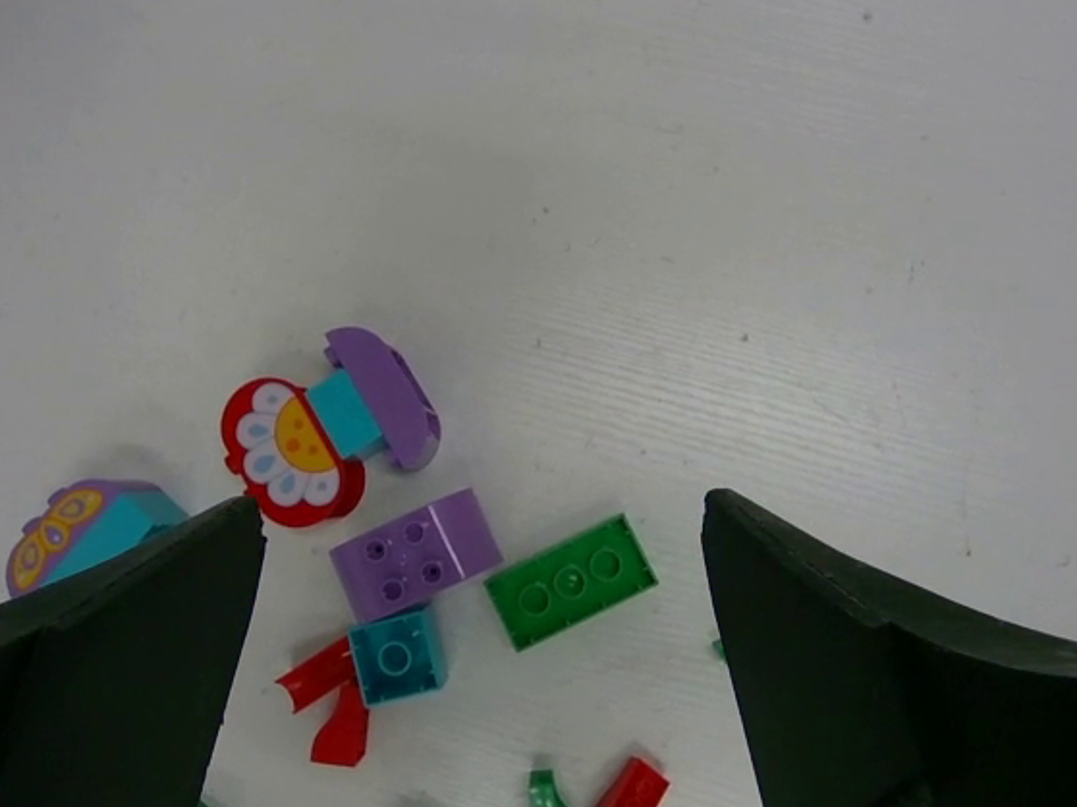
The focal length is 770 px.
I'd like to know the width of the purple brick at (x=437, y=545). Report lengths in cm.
around 3.1 centimetres
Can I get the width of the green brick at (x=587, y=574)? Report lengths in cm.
around 3.1 centimetres
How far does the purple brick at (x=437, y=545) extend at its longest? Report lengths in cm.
around 5.9 centimetres
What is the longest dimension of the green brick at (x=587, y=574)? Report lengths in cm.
around 6.3 centimetres
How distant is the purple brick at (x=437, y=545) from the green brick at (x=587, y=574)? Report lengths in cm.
around 6.5 centimetres
